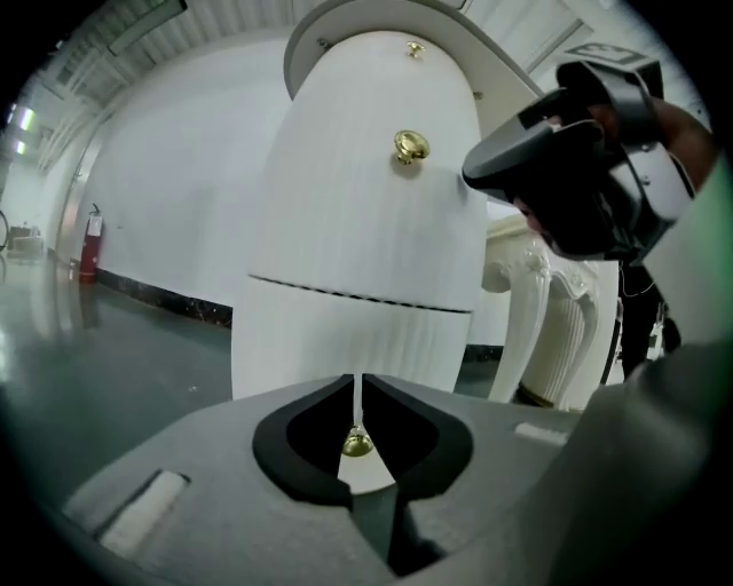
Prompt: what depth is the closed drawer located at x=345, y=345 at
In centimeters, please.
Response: 13.2 centimeters

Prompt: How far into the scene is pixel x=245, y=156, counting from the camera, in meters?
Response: 0.553 meters

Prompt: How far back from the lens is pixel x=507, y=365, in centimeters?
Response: 18.8 centimeters

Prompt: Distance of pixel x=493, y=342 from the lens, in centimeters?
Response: 72.4 centimeters

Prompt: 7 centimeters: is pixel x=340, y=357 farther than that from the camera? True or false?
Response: true

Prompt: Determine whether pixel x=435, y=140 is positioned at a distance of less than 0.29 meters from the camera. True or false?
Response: true

